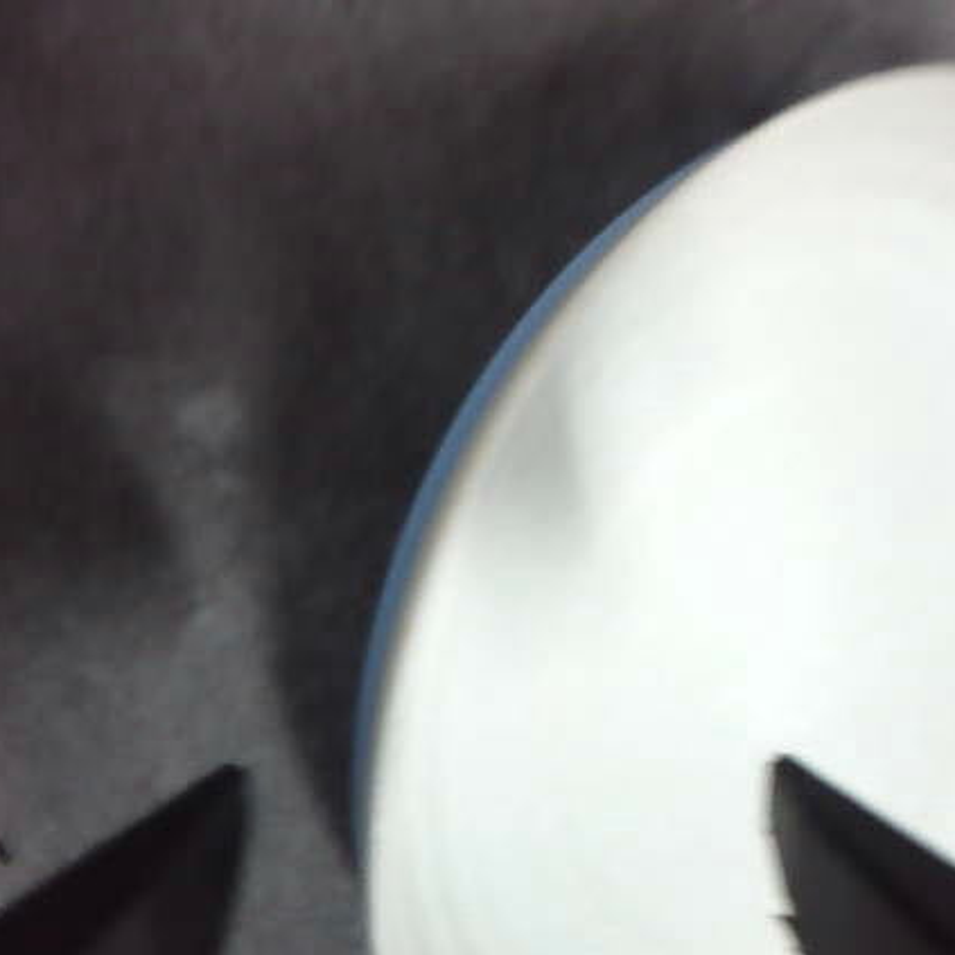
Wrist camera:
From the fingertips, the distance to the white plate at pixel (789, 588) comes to 7.7 cm.
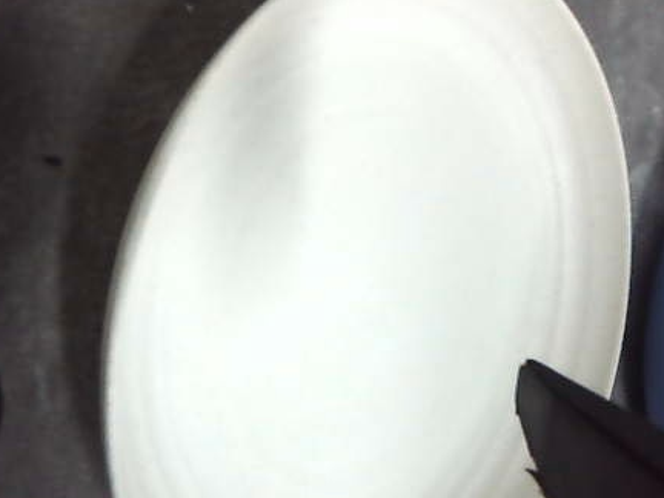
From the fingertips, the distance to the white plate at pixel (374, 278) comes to 8.9 cm.
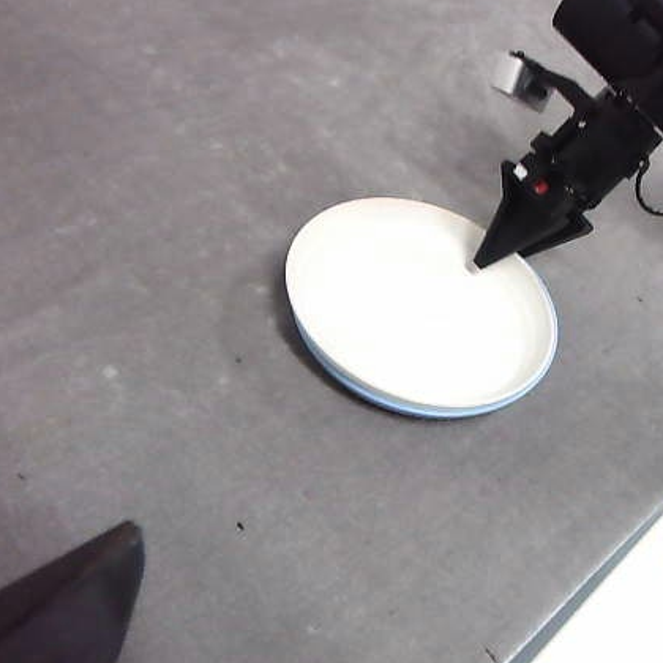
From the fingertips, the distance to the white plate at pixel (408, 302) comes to 42.5 cm.
